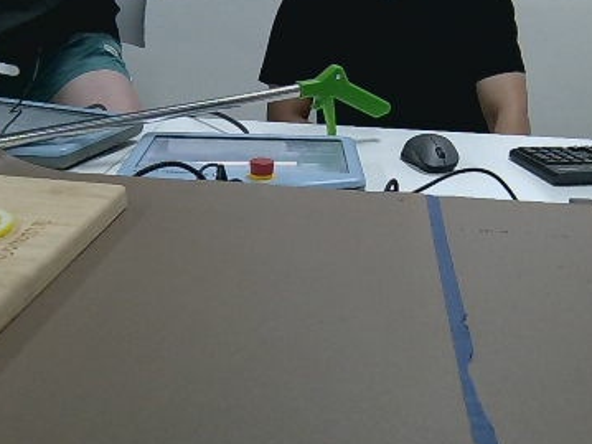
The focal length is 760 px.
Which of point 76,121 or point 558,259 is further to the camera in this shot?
point 76,121

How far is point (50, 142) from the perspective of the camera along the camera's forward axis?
1015 millimetres

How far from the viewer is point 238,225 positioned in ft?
1.802

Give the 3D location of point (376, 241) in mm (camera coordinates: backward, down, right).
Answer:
(-529, 14, 56)

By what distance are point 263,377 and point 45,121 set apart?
86.1 cm

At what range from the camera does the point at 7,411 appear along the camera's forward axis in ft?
1.063

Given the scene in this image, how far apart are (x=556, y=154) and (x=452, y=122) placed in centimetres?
40.3

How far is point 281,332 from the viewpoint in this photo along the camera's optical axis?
40.0cm

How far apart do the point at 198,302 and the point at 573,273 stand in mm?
241

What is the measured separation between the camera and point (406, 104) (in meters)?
1.507

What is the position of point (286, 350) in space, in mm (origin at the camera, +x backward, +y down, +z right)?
(-382, 65, -5)

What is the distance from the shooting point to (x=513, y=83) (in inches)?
56.50

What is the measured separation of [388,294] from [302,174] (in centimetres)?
49.8

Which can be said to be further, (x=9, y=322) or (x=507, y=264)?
(x=507, y=264)

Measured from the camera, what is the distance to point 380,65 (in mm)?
1498

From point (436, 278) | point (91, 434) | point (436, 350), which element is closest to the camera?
point (91, 434)

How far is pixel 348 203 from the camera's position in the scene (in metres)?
0.603

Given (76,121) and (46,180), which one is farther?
(76,121)

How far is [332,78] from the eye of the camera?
3.758 feet

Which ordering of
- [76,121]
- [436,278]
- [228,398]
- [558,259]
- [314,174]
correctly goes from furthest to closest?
[76,121] > [314,174] > [558,259] > [436,278] > [228,398]

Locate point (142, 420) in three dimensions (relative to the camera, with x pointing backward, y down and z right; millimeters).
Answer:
(-323, 85, -65)

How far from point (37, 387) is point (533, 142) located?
106.2 cm

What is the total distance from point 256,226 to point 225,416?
0.766 feet
